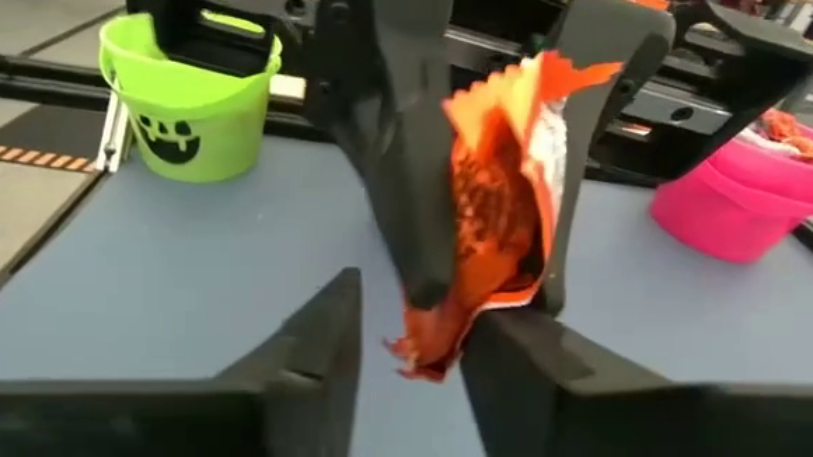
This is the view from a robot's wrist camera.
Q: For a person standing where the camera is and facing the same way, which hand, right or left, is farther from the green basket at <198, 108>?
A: right
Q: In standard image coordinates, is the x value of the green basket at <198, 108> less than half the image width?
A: yes
